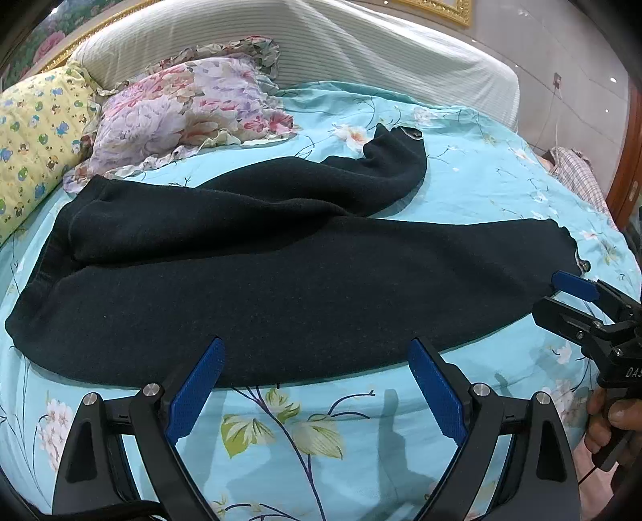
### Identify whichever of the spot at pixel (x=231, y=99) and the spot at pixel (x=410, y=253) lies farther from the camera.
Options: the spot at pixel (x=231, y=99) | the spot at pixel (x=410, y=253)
the spot at pixel (x=231, y=99)

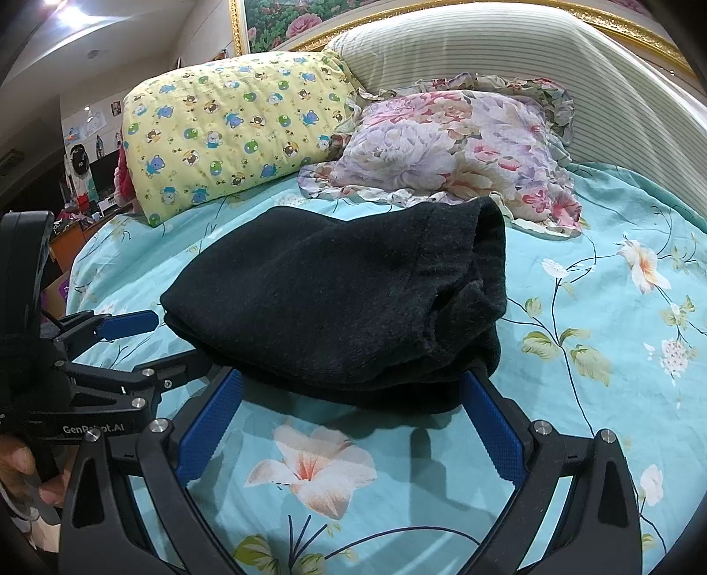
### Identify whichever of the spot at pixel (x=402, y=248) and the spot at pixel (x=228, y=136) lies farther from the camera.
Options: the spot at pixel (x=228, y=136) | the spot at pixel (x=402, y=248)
the spot at pixel (x=228, y=136)

